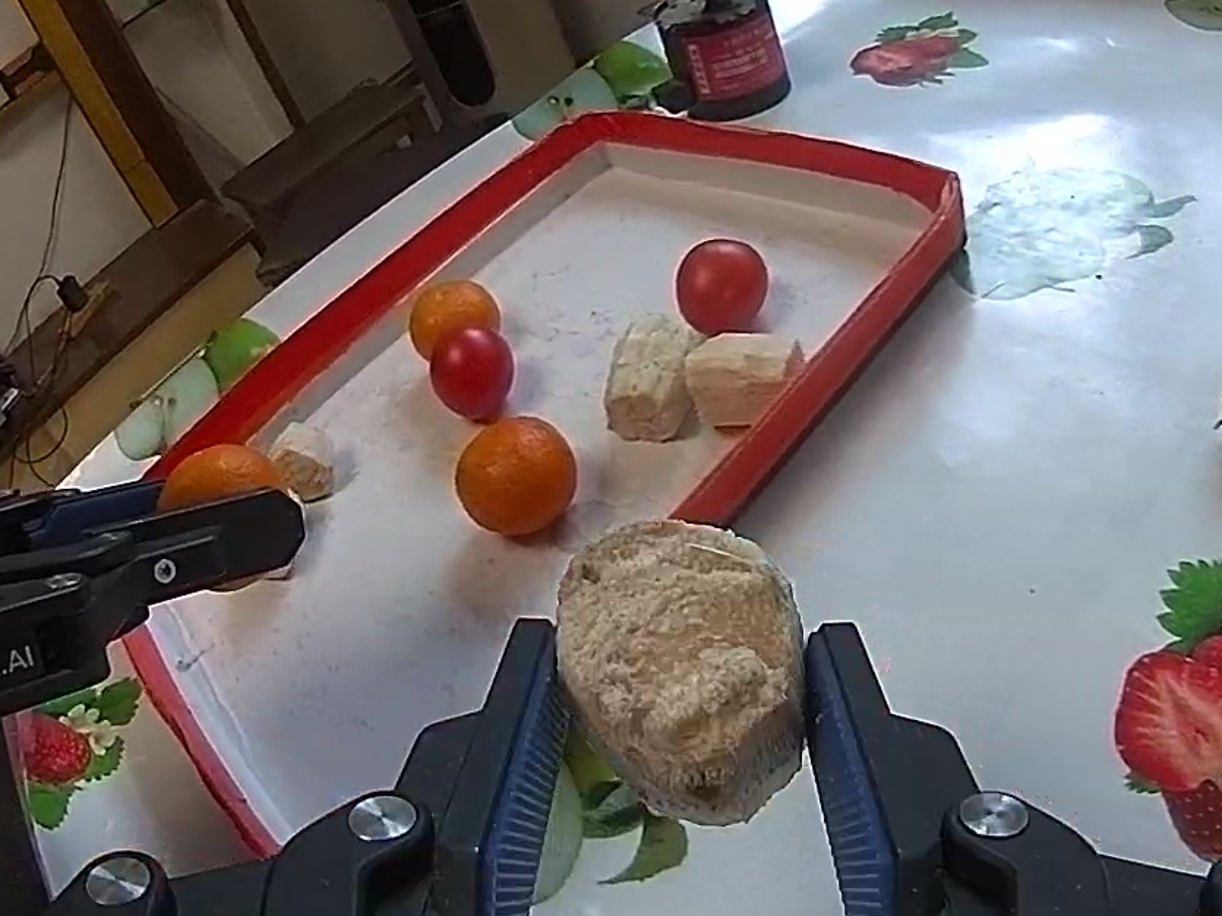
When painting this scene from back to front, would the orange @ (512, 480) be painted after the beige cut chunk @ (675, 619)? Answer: no
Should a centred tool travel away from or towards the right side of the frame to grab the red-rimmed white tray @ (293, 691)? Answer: away from
